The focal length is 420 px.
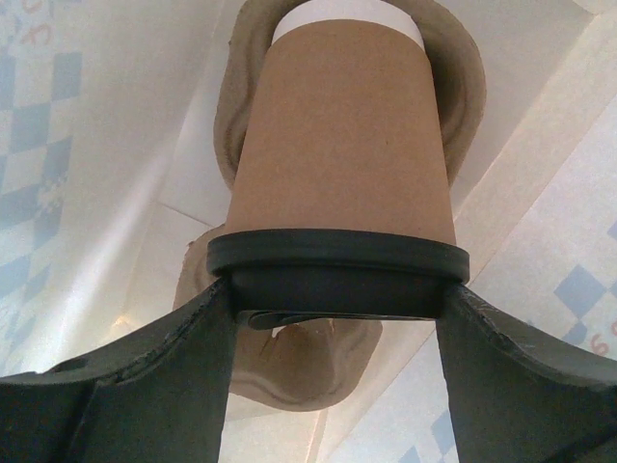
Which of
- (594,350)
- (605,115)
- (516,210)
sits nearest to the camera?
(605,115)

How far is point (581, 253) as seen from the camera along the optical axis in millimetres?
208

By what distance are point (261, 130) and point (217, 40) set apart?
0.281ft

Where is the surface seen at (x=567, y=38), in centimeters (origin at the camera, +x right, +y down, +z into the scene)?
(11.4, -8.5, 17.1)

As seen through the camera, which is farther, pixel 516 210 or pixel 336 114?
pixel 516 210

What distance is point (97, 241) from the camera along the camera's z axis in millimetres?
270

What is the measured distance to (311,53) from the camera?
147 millimetres

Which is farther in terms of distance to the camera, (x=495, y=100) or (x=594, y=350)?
(x=594, y=350)

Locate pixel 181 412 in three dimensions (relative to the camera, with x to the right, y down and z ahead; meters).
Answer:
(-0.028, 0.040, 0.093)

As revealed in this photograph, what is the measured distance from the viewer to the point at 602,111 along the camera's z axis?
179 millimetres

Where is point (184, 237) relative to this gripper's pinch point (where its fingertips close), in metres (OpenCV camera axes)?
(-0.085, -0.015, 0.106)

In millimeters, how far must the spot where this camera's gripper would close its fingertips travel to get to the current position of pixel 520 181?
117

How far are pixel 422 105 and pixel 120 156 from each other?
0.174 metres

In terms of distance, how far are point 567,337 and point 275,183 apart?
203 millimetres

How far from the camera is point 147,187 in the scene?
0.247 metres

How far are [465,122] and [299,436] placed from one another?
0.257m

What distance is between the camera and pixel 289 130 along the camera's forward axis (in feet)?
0.457

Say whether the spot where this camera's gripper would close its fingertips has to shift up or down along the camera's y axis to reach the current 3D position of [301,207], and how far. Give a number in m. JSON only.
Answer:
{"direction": "up", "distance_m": 0.025}

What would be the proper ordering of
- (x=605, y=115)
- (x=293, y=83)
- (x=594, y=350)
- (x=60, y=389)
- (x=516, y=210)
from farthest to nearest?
(x=594, y=350)
(x=516, y=210)
(x=605, y=115)
(x=293, y=83)
(x=60, y=389)

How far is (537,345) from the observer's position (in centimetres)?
8.0

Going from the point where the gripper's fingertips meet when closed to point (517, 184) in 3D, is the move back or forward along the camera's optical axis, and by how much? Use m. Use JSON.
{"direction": "forward", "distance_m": 0.052}

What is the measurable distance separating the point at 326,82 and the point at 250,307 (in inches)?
3.08

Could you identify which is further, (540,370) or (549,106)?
(549,106)

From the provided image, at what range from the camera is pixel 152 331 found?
0.098 meters

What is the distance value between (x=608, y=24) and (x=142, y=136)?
0.232 metres

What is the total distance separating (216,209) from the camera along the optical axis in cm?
24.3

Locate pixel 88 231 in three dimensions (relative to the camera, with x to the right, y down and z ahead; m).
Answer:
(-0.136, 0.000, 0.268)
